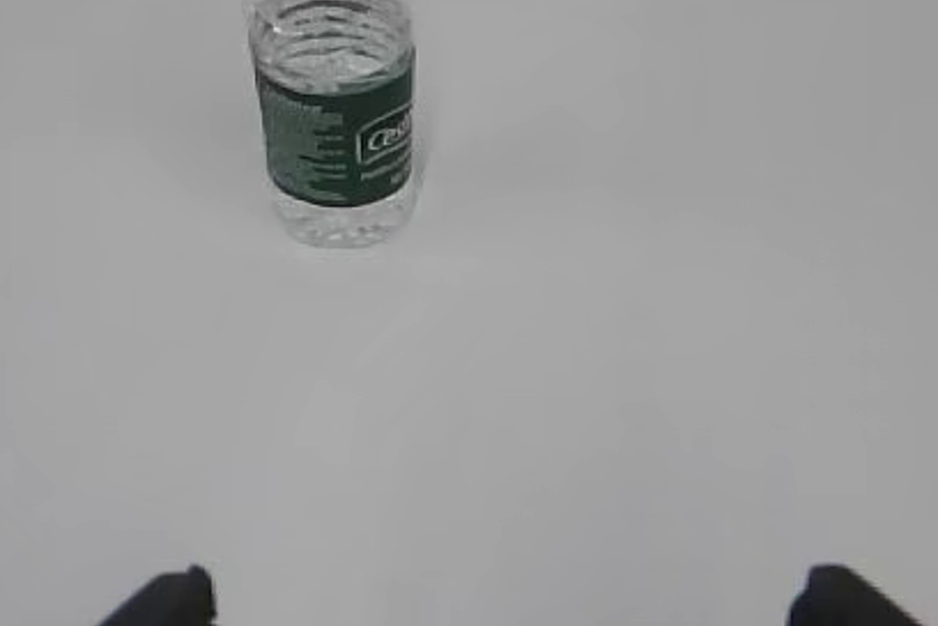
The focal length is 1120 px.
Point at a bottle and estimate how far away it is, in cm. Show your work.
Location: (327, 17)
Endpoints: (254, 59), (412, 41)
Apparent size = √((412 - 254)² + (59 - 41)²) = 159 px
Actual size ≈ 5.6 cm
Depth = focal length · actual size / apparent size = 1120 · 5.6 / 159 = 39.4 cm
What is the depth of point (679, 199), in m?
0.496
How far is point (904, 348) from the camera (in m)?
0.450
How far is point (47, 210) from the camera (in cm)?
46.5
